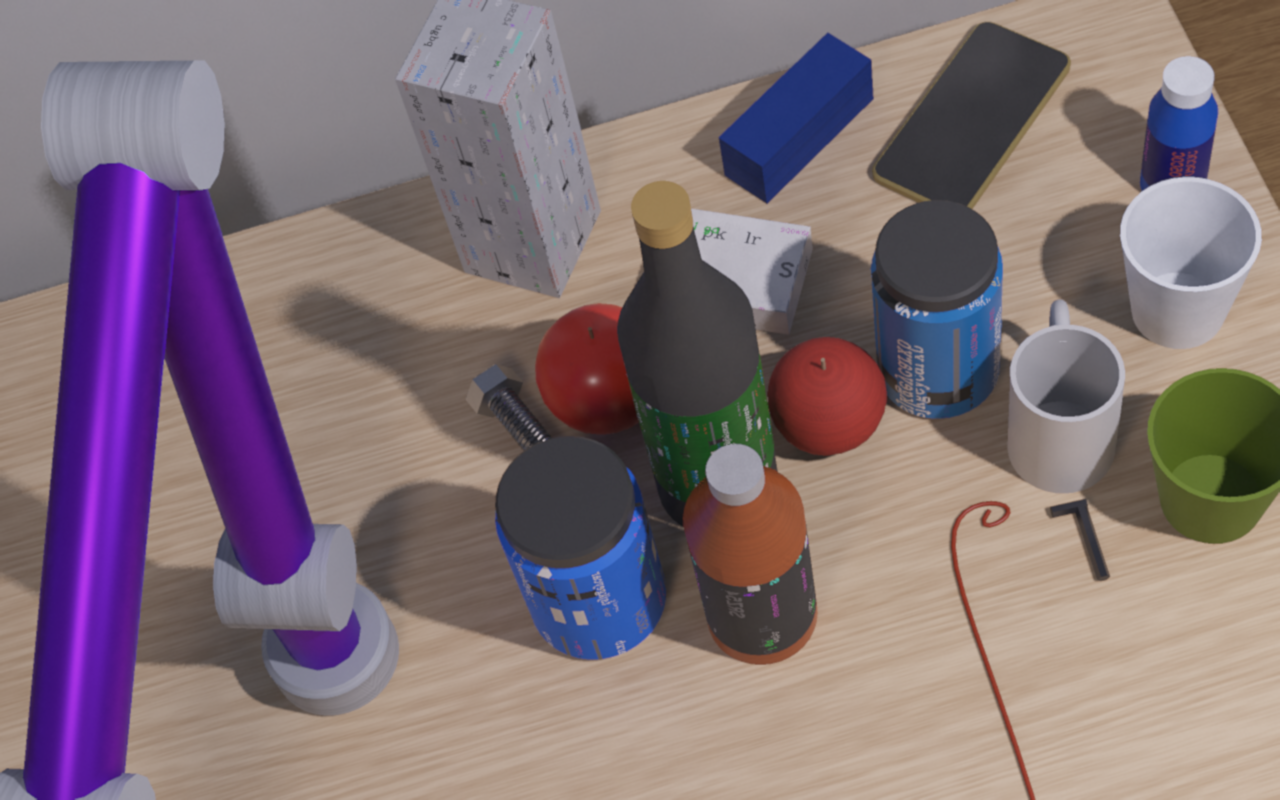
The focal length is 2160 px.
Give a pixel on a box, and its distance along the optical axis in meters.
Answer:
(501, 140), 1.284 meters

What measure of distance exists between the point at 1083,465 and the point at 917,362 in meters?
0.12

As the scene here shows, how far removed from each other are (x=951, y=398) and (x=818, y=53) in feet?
0.90

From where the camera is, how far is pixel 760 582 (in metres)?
1.19

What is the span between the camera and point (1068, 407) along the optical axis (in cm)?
133.8

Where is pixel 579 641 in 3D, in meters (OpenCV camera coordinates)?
(-0.036, 0.142, 1.270)

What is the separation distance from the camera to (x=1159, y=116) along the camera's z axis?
4.393 feet

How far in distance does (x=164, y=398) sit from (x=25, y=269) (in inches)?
20.79

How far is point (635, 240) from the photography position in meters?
1.45

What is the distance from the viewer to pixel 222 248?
1.04 meters

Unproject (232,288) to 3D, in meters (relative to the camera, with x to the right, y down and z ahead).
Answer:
(-0.200, -0.055, 1.059)

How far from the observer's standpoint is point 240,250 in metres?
1.48

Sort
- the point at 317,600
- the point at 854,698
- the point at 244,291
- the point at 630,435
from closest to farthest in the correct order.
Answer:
the point at 317,600
the point at 854,698
the point at 630,435
the point at 244,291

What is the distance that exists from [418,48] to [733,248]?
25.2cm

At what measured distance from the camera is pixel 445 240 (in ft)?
4.81

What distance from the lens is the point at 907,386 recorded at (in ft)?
4.33

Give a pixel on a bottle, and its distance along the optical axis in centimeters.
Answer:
[688, 352], 115.7 centimeters

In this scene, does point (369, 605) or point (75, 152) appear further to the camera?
point (369, 605)

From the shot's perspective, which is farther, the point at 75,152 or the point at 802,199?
the point at 802,199
